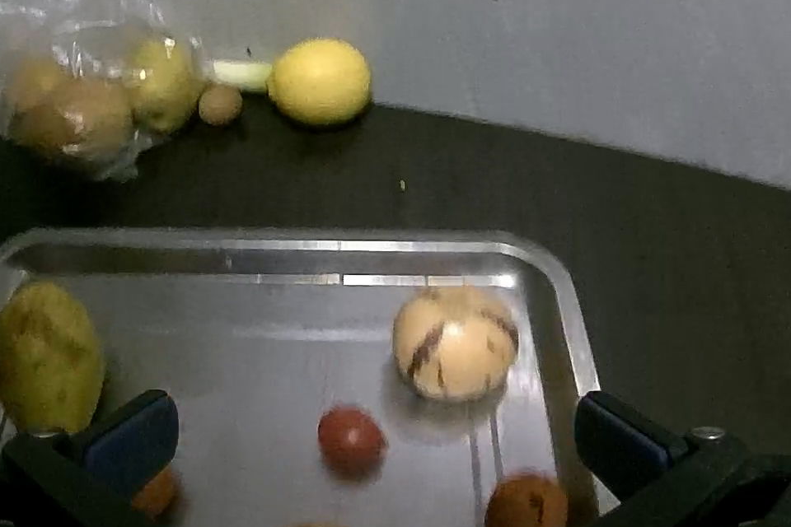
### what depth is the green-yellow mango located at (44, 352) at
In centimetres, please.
Somewhere near 21.0 centimetres.

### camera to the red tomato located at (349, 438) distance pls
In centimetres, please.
22.2 centimetres, roughly.

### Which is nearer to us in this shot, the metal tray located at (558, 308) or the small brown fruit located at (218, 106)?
The metal tray is closer.

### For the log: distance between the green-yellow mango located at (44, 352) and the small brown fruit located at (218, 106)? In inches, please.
Approximately 8.3 inches.

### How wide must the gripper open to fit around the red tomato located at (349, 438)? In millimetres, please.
The red tomato located at (349, 438): about 26 millimetres.

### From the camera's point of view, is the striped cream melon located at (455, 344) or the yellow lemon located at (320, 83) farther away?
I think the yellow lemon.

